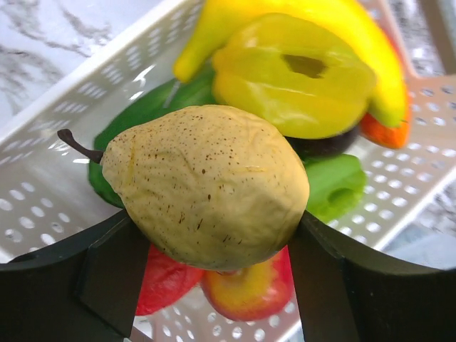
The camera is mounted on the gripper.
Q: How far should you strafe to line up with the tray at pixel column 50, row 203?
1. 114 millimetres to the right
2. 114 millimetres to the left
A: 2. 114 millimetres to the left
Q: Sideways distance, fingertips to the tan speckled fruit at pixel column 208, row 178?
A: 1 millimetre to the left.
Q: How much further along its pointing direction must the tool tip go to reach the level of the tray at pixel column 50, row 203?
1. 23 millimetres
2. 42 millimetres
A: 1. 23 millimetres
